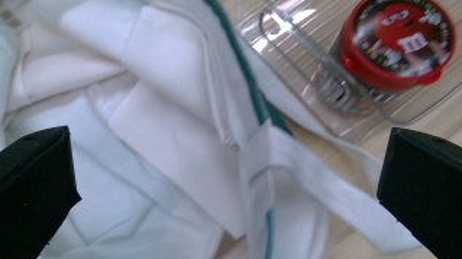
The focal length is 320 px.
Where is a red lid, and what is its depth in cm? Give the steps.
Location: (399, 36)
Edge pixels: (355, 6), (440, 76)
Apparent size = √((440 - 355)² + (76 - 6)²) = 110 px
Physical size ≈ 6.6 cm
Depth = focal length · physical size / apparent size = 320 · 6.6 / 110 = 19.2 cm
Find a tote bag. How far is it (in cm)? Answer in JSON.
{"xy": [136, 145], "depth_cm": 26.5}
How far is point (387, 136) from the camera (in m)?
0.257
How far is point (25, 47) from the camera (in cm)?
27.7
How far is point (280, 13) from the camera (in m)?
0.293
